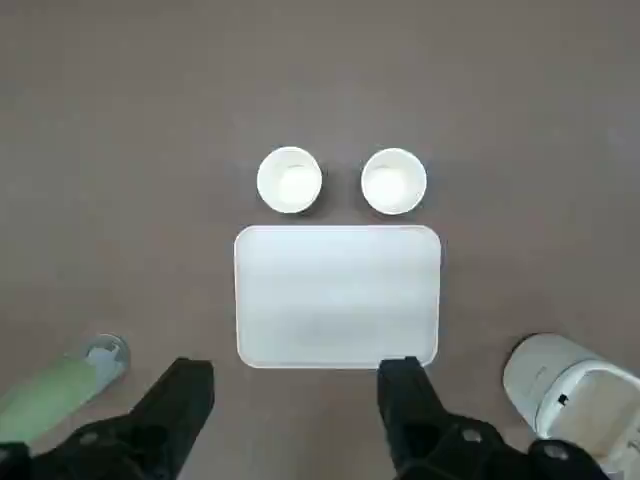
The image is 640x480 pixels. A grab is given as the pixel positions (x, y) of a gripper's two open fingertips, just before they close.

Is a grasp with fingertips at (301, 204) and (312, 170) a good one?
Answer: No

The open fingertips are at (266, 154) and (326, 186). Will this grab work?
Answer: Yes

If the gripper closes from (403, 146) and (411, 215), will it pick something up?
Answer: Yes

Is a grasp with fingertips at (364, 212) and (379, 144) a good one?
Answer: Yes

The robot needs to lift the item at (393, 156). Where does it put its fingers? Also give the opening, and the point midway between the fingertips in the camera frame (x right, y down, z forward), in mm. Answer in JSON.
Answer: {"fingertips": [[400, 147], [406, 215]], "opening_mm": 87, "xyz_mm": [103, -80, 493]}

